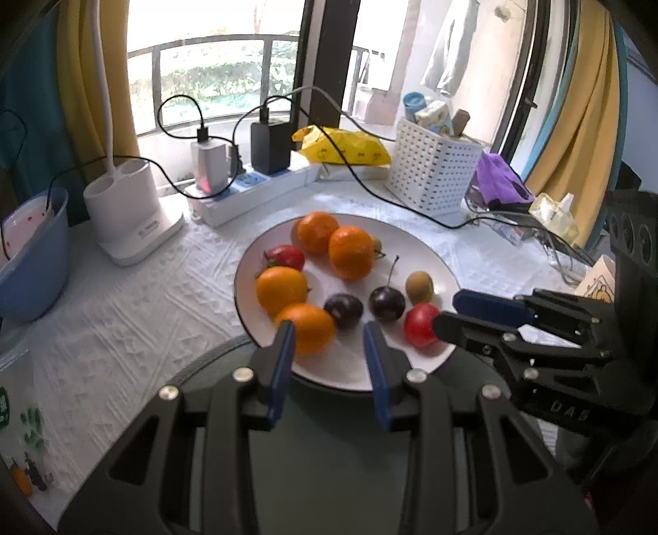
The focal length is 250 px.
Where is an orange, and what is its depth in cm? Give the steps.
Pixel: (350, 244)
Opposite edges: (346, 226), (357, 279)
Span in pixels = √((357 - 346)² + (279 - 226)²) = 54 px
Real span ≈ 4.3 cm
Depth = focal length · real span / span in pixels = 250 · 4.3 / 54 = 19.9 cm
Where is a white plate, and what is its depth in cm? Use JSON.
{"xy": [341, 368], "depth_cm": 15.2}
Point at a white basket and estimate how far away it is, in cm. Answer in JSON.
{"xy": [432, 168], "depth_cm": 27.2}
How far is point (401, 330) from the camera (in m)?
0.179
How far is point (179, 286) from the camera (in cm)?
19.3
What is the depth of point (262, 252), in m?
0.201
